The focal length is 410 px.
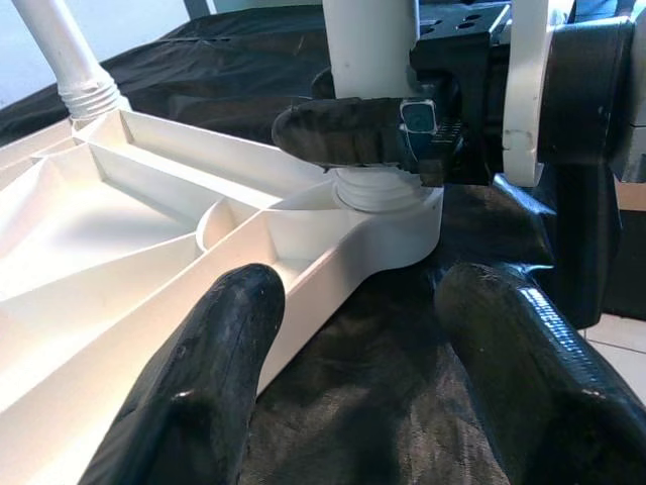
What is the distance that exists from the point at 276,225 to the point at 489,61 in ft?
0.375

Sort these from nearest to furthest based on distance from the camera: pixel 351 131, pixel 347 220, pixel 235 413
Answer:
1. pixel 235 413
2. pixel 351 131
3. pixel 347 220

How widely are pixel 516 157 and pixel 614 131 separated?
0.026 meters

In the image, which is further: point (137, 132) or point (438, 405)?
point (137, 132)

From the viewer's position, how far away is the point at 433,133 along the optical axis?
12.9 centimetres

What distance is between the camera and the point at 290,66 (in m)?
0.416

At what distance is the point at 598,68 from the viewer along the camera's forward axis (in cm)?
10.9

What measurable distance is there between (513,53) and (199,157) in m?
0.218

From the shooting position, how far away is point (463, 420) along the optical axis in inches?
5.36

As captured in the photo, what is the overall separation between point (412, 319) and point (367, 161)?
0.228 ft

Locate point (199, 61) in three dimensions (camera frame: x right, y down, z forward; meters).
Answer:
(-0.156, -0.222, 0.495)

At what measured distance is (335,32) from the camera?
0.146 meters

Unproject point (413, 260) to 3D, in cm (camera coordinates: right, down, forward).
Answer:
(3.9, 0.8, 18.9)

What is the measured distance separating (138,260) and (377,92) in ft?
0.453

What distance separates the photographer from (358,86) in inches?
5.93

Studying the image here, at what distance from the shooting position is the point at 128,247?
23.3 centimetres

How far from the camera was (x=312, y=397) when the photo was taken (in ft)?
0.494

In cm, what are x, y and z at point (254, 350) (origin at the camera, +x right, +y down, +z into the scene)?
(-1.3, 2.0, 7.5)

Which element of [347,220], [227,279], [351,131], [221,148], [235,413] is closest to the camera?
[235,413]

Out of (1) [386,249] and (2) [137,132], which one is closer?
(1) [386,249]

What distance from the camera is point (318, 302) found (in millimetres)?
162

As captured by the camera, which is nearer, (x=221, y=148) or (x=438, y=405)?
(x=438, y=405)

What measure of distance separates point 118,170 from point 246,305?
25.2 centimetres
